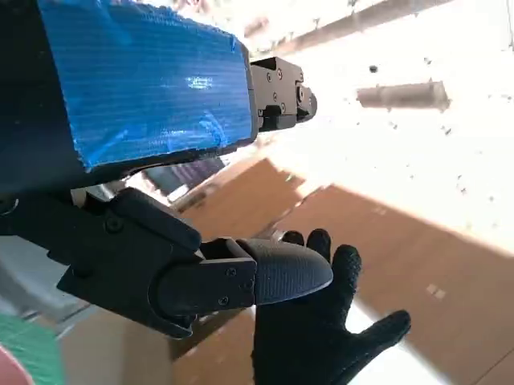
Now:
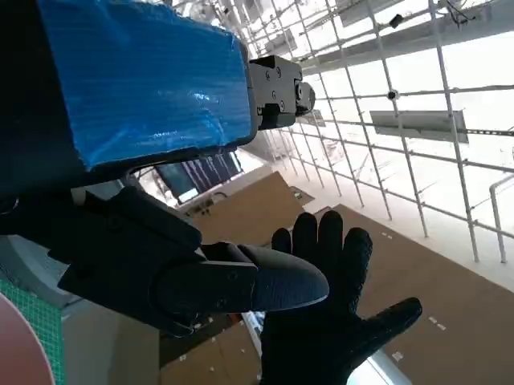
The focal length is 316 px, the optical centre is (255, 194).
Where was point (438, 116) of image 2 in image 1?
[419, 88]
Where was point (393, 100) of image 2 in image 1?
[376, 74]
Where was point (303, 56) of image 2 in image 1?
[281, 39]
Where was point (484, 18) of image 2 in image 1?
out of view
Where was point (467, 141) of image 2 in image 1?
[447, 110]
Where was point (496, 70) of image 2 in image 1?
[473, 35]
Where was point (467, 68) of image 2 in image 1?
[445, 36]
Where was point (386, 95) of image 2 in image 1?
[368, 69]
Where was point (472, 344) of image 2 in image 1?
[468, 308]
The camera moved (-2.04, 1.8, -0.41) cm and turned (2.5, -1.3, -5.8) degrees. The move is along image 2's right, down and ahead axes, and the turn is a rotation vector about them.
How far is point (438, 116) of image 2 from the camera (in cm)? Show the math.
In image 1: (419, 88)
Lens distortion: small
Corrected for the turn = (419, 88) rotated by (-2.5, 1.3, 5.8) degrees = (435, 119)
Parallax in x = 435 - 438 = -3 px, too small to triangulate
Depth by eye ≈ 269.4 cm
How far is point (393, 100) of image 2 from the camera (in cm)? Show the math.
In image 1: (376, 74)
Lens distortion: small
Corrected for the turn = (376, 74) rotated by (-2.5, 1.3, 5.8) degrees = (393, 102)
Parallax in y = 102 - 100 = 2 px, too small to triangulate
Depth by eye ≈ 304.1 cm
